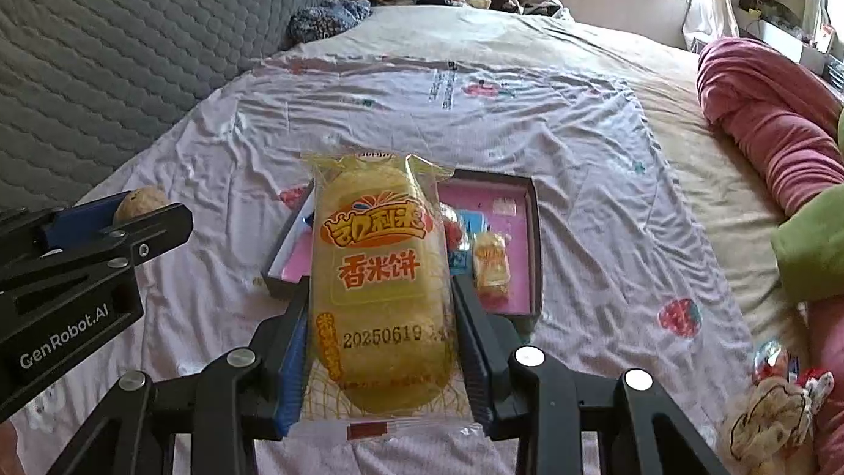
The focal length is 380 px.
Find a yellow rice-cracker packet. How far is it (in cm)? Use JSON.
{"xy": [381, 297], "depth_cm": 9.7}
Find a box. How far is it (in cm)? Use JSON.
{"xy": [507, 198], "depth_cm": 50.9}
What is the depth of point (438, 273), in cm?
10.4
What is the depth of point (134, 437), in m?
0.045
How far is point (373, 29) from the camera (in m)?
1.277
